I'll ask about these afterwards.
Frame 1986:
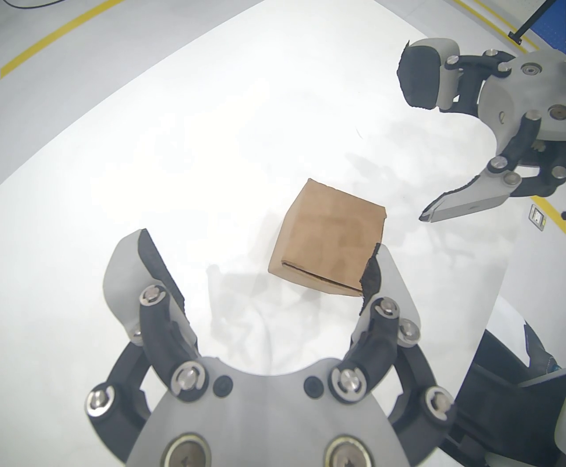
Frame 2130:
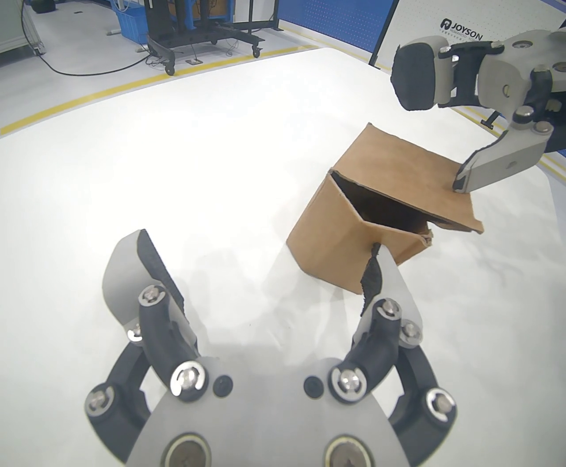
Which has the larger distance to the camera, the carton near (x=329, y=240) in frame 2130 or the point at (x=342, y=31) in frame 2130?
the point at (x=342, y=31) in frame 2130
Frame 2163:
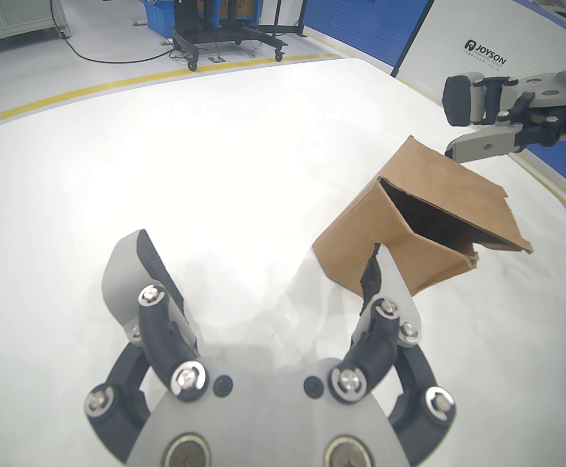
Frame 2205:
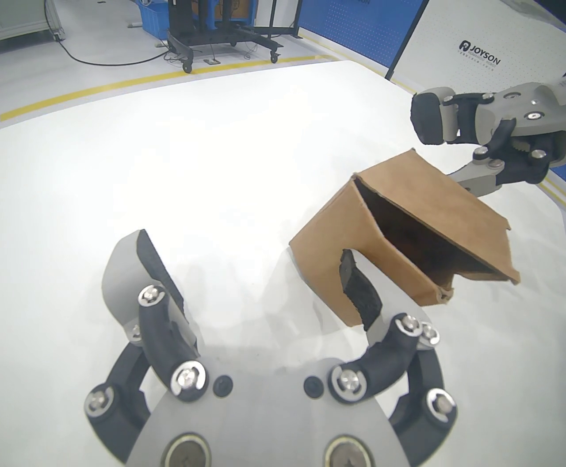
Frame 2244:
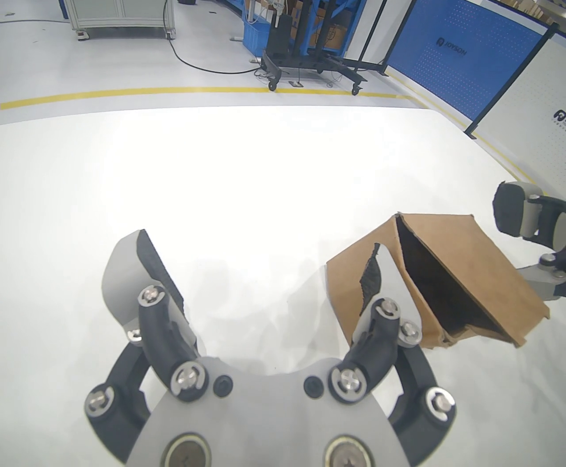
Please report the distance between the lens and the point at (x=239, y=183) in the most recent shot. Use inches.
about 9in
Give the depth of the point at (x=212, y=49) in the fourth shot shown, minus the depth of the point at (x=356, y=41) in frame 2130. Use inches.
-15in
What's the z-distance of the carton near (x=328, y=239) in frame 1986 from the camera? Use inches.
about 7in
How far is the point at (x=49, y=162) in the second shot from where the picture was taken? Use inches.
about 7in
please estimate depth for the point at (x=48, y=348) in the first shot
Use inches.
about 8in
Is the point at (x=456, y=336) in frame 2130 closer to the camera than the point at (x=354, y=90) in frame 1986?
yes
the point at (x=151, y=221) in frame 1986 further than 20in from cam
no
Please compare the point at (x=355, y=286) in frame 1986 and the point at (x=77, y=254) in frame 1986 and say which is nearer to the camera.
the point at (x=355, y=286) in frame 1986
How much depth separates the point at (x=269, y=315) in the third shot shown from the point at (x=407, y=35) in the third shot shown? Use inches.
about 78in
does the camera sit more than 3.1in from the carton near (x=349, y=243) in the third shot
yes
